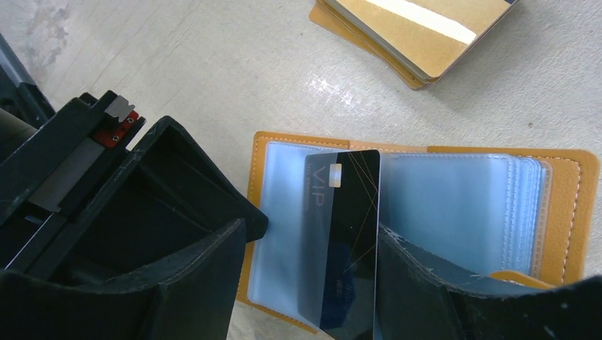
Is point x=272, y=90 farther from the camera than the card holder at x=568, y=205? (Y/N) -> Y
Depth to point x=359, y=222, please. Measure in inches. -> 4.7 inches
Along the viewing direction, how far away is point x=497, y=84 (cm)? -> 13.7 centimetres
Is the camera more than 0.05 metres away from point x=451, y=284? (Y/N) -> Y
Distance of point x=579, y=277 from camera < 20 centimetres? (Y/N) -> Y
